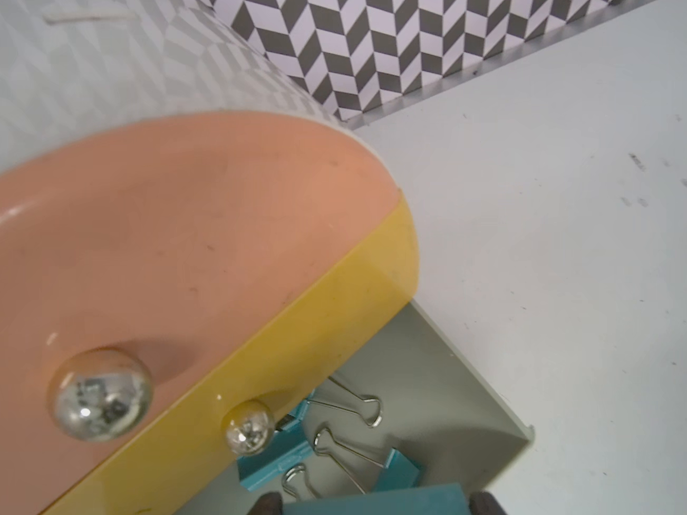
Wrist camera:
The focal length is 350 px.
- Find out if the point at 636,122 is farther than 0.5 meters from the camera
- no
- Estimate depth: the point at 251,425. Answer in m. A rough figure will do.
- 0.15 meters
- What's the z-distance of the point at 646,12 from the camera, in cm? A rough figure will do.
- 40 centimeters
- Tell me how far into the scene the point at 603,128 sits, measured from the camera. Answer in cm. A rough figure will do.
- 34 centimeters
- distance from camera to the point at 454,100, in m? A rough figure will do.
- 0.41 meters
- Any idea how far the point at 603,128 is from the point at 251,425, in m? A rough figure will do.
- 0.39 meters
